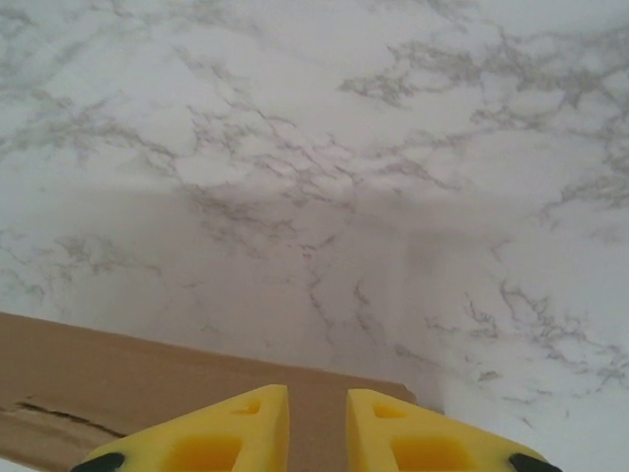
1. Given 900 mm, is the spot at pixel 76,143 nearer the camera than that?
yep
2. What distance is the spot at pixel 482,55 from the camera at? (Unit: millimetres) A rough figure will do. Leave out the unit.
362
3. Does the spot at pixel 8,323 fall at a range of less than 300 mm from the camera?
yep
4. Compare the spot at pixel 595,209 with the spot at pixel 162,221: which one is closer to the camera?
spot at pixel 595,209
